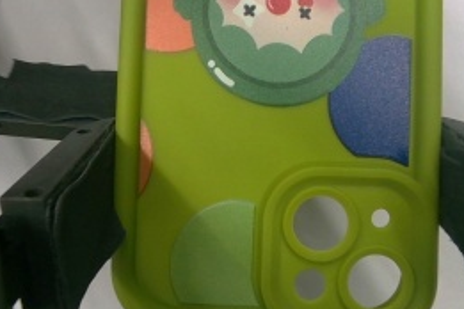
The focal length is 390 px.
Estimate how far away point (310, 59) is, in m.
0.082
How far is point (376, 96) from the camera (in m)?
0.082
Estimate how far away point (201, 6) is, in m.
0.083
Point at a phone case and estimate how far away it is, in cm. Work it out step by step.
Pixel: (278, 126)
Edge pixels: (117, 111), (439, 114)
Size in pixels = sqrt((439 - 117)^2 + (114 - 111)^2) = 322 px
Physical size: about 6.8 cm
Depth = focal length * physical size / size in pixels = 390 * 6.8 / 322 = 8.2 cm
